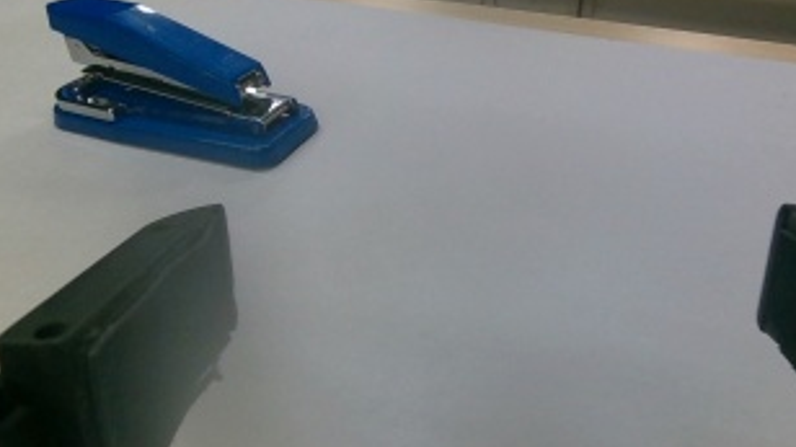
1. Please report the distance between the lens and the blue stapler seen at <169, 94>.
It's 266 millimetres away.
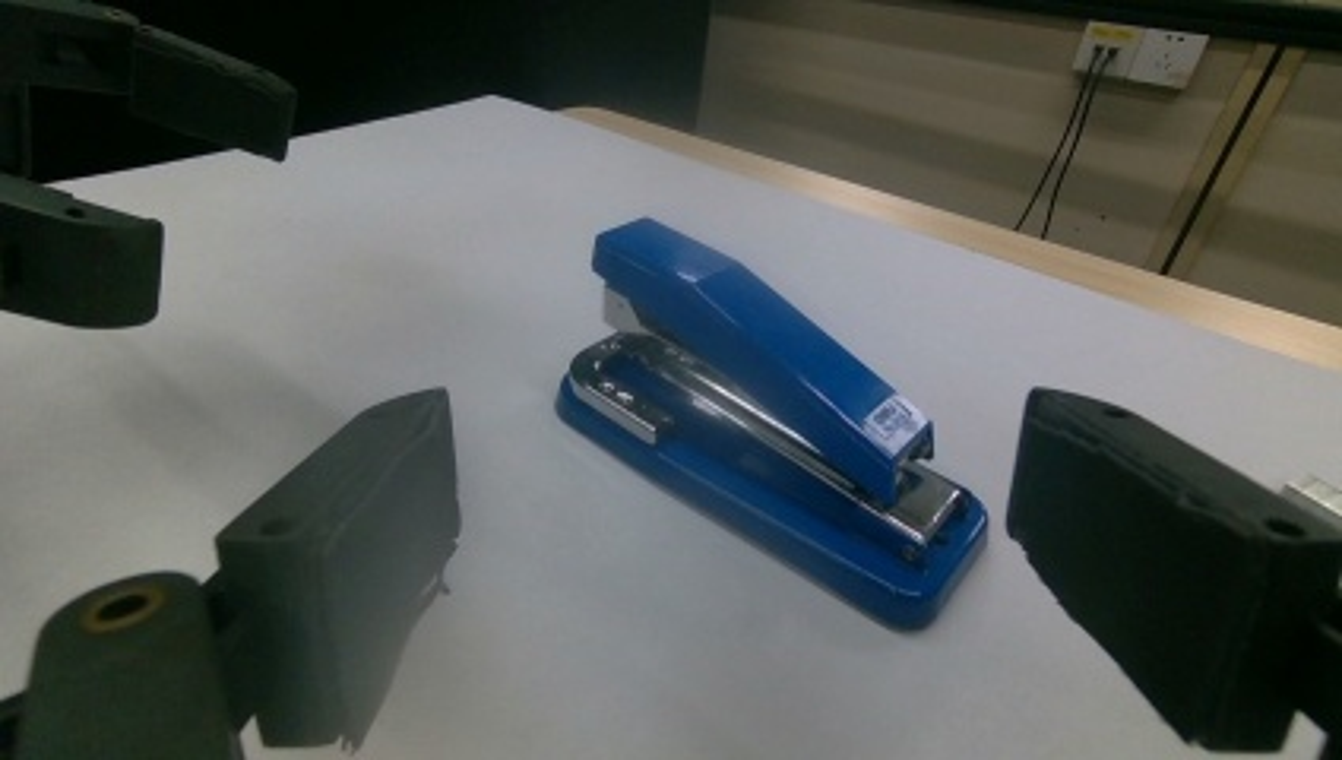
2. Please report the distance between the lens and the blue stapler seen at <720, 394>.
It's 201 millimetres away.
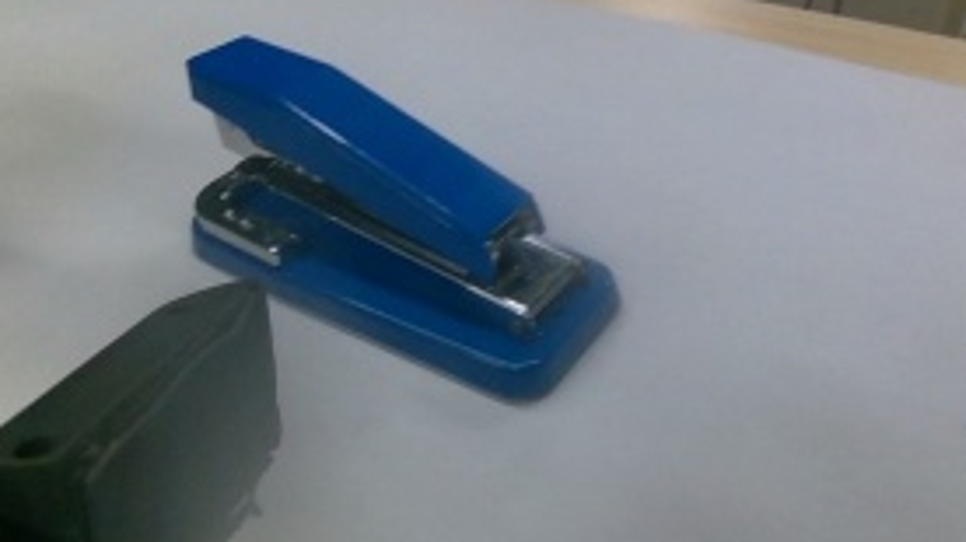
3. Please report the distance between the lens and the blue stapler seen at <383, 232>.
It's 206 millimetres away.
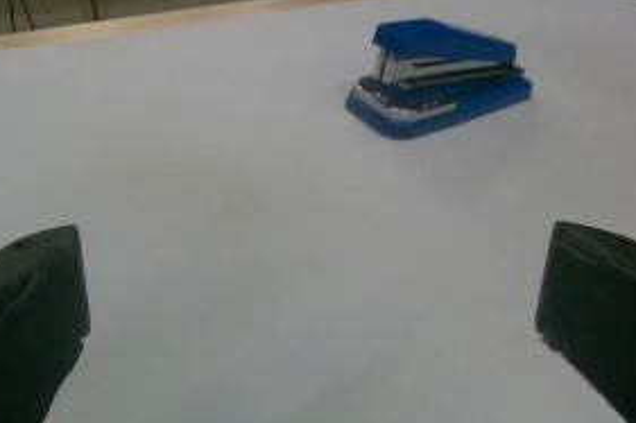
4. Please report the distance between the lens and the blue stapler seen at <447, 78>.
It's 309 millimetres away.
